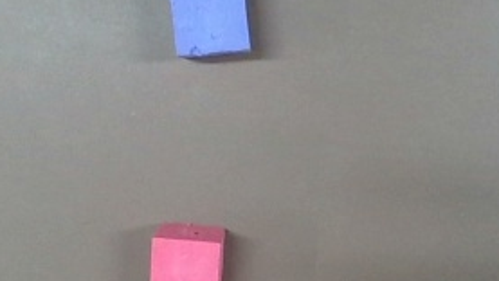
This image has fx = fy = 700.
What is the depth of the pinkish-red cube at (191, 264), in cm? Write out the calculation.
True span ≈ 6.1 cm
Endpoints: (152, 261), (222, 268)
Span in the image = √((222 − 152)² + (268 − 261)²) = 70 px
Depth = focal length × true span / span in the image = 700 × 6.1 / 70 = 61.0 cm
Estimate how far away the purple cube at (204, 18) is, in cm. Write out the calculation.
True span ≈ 6.0 cm
Endpoints: (174, 21), (246, 14)
Span in the image = √((246 − 174)² + (21 − 14)²) = 72 px
Depth = focal length × true span / span in the image = 700 × 6.0 / 72 = 58.3 cm
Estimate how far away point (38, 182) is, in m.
0.662
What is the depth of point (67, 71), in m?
0.644
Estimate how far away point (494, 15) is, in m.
0.624
